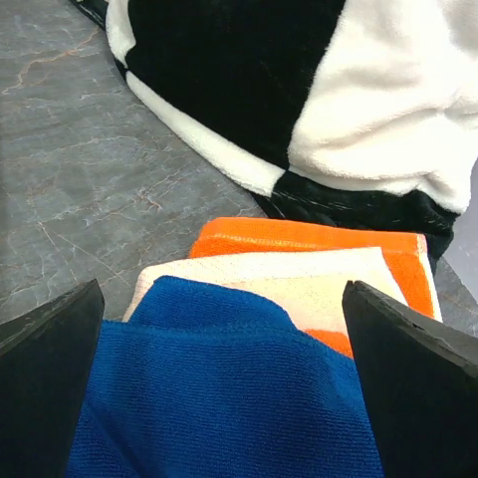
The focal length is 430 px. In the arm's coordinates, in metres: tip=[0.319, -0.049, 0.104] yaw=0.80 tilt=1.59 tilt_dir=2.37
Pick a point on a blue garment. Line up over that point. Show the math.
Blue garment: pixel (223, 397)
Spot straight below the gripper: (206, 334)
Gap right in the image ≈ 0.007 m
Gap up in the image ≈ -0.026 m
Image right, in the arm's axes = (cos(yaw), sin(yaw)) = (cos(0.80), sin(0.80)) = (0.697, 0.717)
Image up, in the arm's axes = (-sin(yaw), cos(yaw)) = (-0.717, 0.697)
Move = gap right × image right + gap up × image up = 0.007 × (0.697, 0.717) + (-0.026) × (-0.717, 0.697) = (0.024, -0.013) m
Target = tip + move = (0.319, -0.049) + (0.024, -0.013) = (0.343, -0.062) m
Length of the move = √(0.024² + (-0.013)²) = 0.027 m
Lined up already (within 0.02 m)? 0.027 ≥ 0.02, so no
